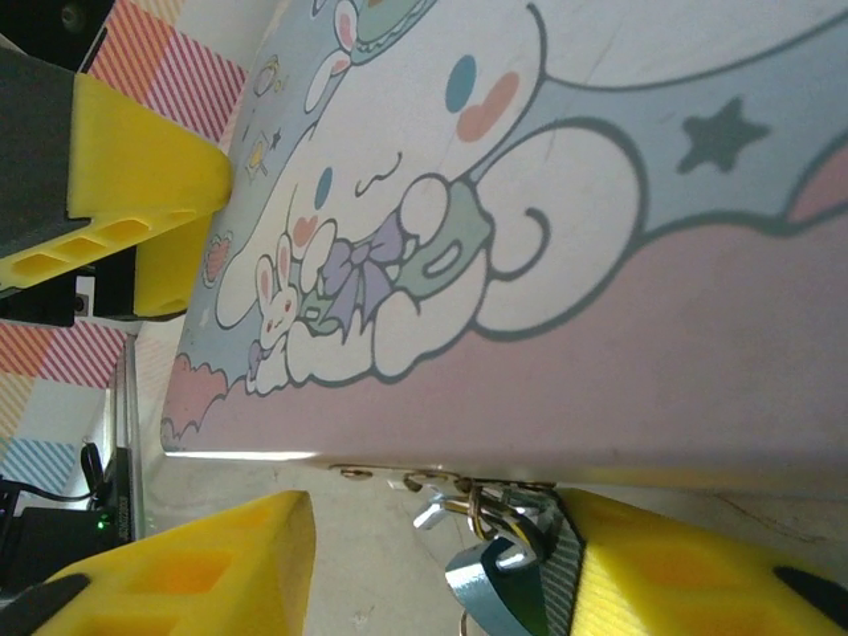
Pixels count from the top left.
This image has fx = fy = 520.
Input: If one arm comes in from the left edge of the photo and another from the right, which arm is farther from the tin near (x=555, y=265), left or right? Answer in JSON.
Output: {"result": "left"}
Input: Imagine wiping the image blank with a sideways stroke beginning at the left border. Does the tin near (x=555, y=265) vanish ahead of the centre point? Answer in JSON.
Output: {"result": "no"}
